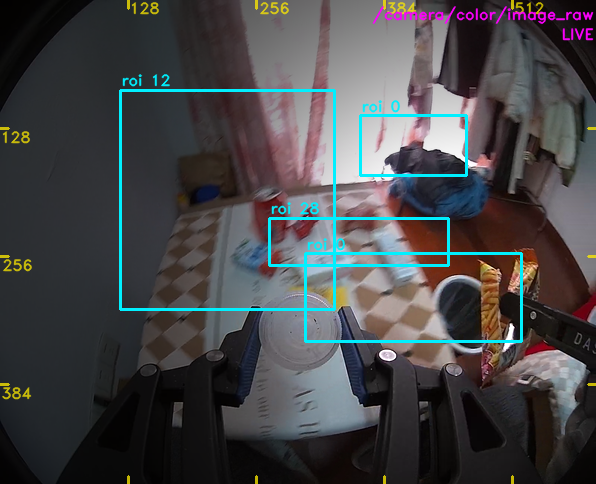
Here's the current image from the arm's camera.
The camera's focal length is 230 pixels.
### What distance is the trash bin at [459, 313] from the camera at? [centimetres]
63.3 centimetres.

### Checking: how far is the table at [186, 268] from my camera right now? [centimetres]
44.6 centimetres.

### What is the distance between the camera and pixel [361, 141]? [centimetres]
108.9 centimetres.

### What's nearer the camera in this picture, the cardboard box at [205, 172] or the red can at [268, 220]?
The red can.

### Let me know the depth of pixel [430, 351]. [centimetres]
30.5 centimetres.

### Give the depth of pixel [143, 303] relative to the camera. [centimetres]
72.3 centimetres.

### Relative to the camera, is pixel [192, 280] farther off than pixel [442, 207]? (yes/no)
No.

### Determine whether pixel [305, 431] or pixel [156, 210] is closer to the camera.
Pixel [305, 431].

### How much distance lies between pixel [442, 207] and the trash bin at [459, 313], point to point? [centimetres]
60.4 centimetres.

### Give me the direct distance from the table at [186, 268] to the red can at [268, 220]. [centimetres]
20.5 centimetres.

